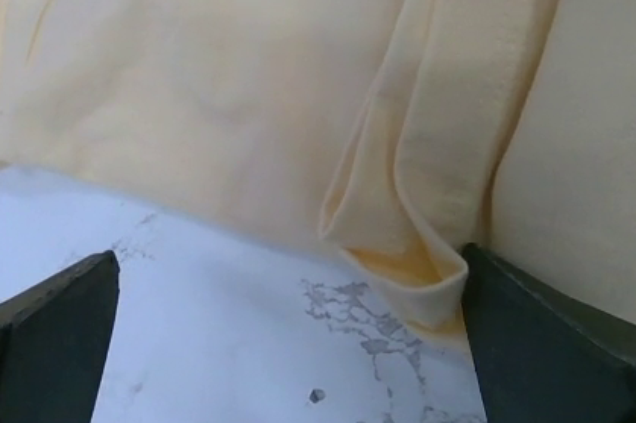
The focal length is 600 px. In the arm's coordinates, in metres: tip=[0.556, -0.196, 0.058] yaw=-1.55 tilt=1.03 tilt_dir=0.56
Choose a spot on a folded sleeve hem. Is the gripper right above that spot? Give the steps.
Folded sleeve hem: at (422, 241)
Spot straight below the gripper: (336, 254)
Error right in the image ≈ 0.026 m
Error up in the image ≈ 0.006 m
Image right, in the arm's axes = (cos(yaw), sin(yaw)) = (cos(-1.55), sin(-1.55)) = (0.021, -1.000)
Image up, in the arm's axes = (-sin(yaw), cos(yaw)) = (1.000, 0.021)
Move = error right × image right + error up × image up = 0.026 × (0.021, -1.000) + 0.006 × (1.000, 0.021) = (0.007, -0.026) m
New position = tip + move = (0.556, -0.196) + (0.007, -0.026) = (0.563, -0.222) m
Length of the move = √(0.007² + (-0.026)²) = 0.027 m
Lined up (within 0.02 m)? 0.027 ≥ 0.02, so no
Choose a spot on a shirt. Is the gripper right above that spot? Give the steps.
Shirt: at (255, 23)
Spot straight below the gripper: (336, 254)
Error right in the image ≈ -0.032 m
Error up in the image ≈ 0.069 m
Image right, in the arm's axes = (cos(yaw), sin(yaw)) = (cos(-1.55), sin(-1.55)) = (0.021, -1.000)
Image up, in the arm's axes = (-sin(yaw), cos(yaw)) = (1.000, 0.021)
Move = error right × image right + error up × image up = -0.032 × (0.021, -1.000) + 0.069 × (1.000, 0.021) = (0.068, 0.033) m
New position = tip + move = (0.556, -0.196) + (0.068, 0.033) = (0.624, -0.163) m
Length of the move = √(0.068² + 0.033²) = 0.076 m
Lined up (within 0.02 m)? 0.076 ≥ 0.02, so no
